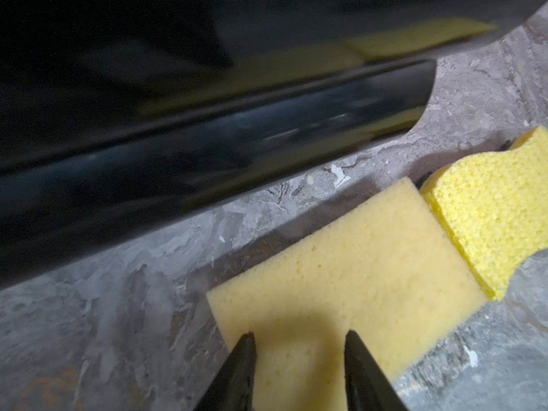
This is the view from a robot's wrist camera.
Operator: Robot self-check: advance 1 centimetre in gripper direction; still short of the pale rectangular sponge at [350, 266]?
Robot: Yes
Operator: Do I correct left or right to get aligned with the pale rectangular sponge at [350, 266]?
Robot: Pretty sure it's right.
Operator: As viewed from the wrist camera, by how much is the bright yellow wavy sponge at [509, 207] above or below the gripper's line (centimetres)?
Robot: Go 2.6 centimetres up.
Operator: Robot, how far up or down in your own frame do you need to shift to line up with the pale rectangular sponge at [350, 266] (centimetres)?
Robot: Roughly 1.8 centimetres up.
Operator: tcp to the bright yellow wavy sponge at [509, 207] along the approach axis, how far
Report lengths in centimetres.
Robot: Looks like 6.0 centimetres.
